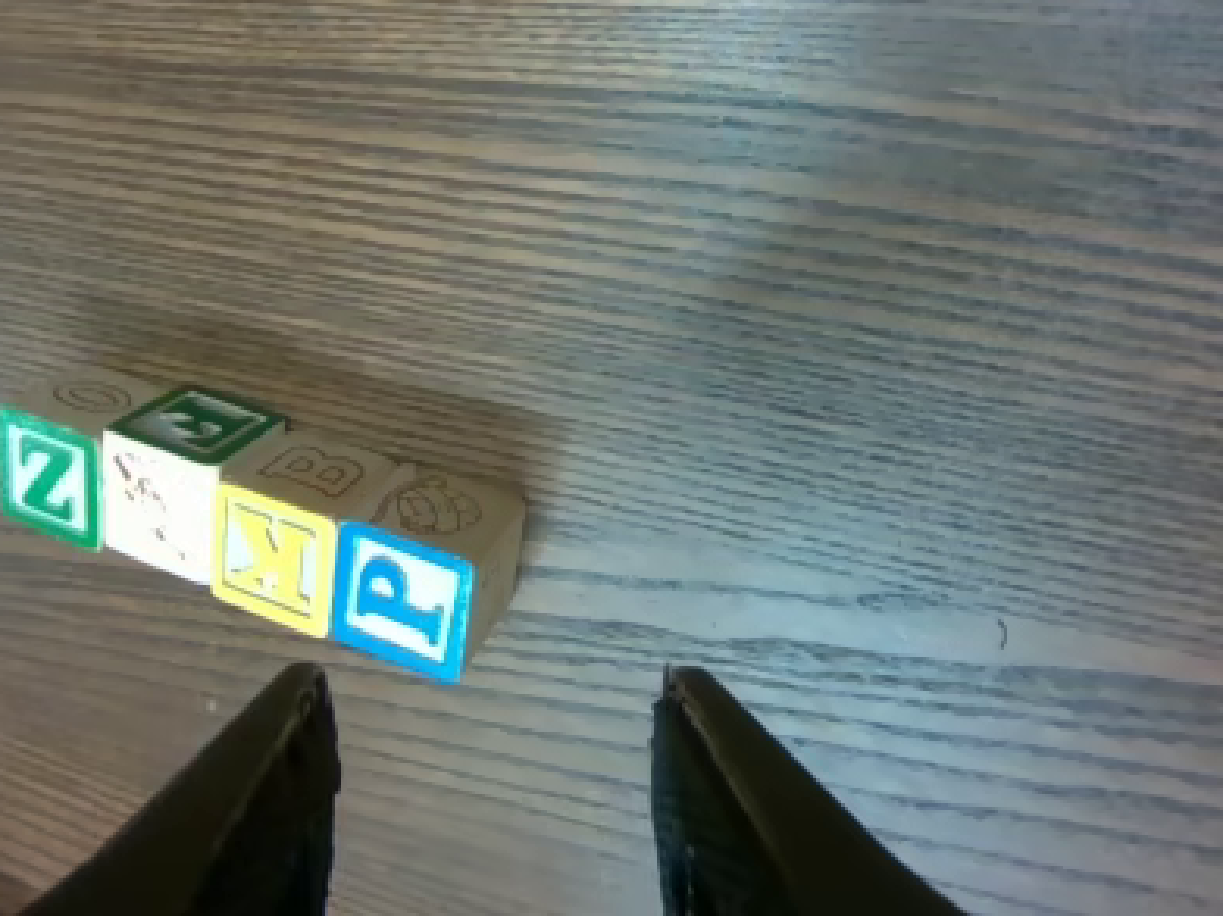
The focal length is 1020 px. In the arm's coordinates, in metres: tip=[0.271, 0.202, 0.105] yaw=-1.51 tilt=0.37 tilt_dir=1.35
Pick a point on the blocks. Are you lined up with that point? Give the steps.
Blocks: at (236, 529)
Where the gripper would land: (699, 351)
Offset right in the picture ≈ -0.090 m
Offset up in the picture ≈ -0.042 m
Picture right, in the arm's axes = (cos(yaw), sin(yaw)) = (cos(-1.51), sin(-1.51)) = (0.061, -0.998)
Picture up, in the arm's axes = (-sin(yaw), cos(yaw)) = (0.998, 0.061)
Move = offset right · picture right + offset up · picture up = -0.090 · (0.061, -0.998) + (-0.042) · (0.998, 0.061) = (-0.047, 0.087) m
New position = tip + move = (0.271, 0.202) + (-0.047, 0.087) = (0.224, 0.289) m
Distance to move = √((-0.047)² + 0.087²) = 0.099 m
Lined up (within 0.02 m)? 0.099 ≥ 0.02, so no
